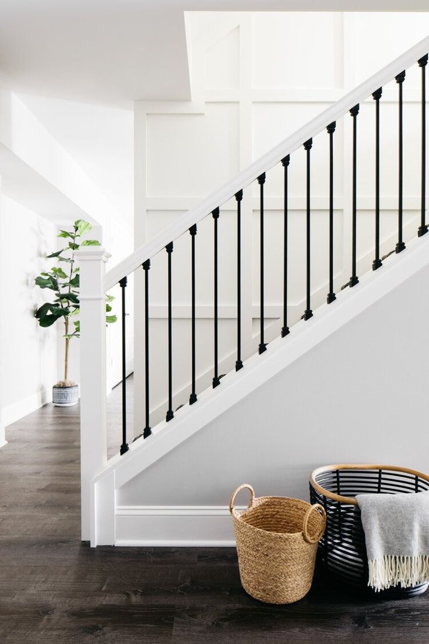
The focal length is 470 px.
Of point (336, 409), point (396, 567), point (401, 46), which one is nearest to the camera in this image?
point (396, 567)

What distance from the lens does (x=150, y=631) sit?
1.48 m

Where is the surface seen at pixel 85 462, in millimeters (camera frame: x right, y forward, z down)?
(-551, 2002, 598)

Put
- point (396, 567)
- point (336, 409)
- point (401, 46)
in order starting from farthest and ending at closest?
point (401, 46), point (336, 409), point (396, 567)

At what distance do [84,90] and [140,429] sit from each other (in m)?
2.17

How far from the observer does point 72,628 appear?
1.49m

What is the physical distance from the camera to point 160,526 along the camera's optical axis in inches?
79.4

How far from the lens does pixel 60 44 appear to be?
2.41 meters

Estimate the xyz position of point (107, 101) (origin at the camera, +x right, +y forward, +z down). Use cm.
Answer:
(-70, 309, -145)

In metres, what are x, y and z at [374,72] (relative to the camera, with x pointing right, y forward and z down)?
(1.04, 3.05, -1.62)

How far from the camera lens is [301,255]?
10.1 ft

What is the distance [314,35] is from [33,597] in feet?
11.2

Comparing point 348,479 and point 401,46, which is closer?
point 348,479

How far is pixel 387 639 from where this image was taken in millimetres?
1441

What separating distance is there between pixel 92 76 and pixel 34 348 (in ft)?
10.1

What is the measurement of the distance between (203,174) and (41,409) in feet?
10.7

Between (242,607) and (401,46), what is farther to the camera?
(401,46)

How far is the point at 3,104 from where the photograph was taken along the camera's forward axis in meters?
2.98

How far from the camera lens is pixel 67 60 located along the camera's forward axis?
2580 millimetres

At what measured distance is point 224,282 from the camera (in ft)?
10.1

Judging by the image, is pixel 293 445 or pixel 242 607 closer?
pixel 242 607

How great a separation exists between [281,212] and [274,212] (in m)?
0.05

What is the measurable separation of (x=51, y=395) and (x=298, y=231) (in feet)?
12.2
